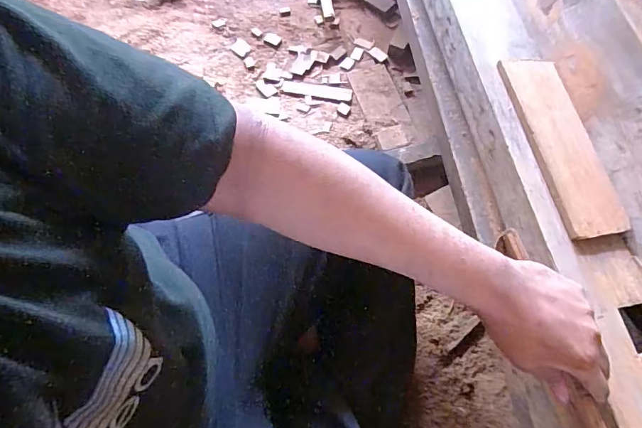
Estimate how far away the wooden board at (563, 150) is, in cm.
56.4
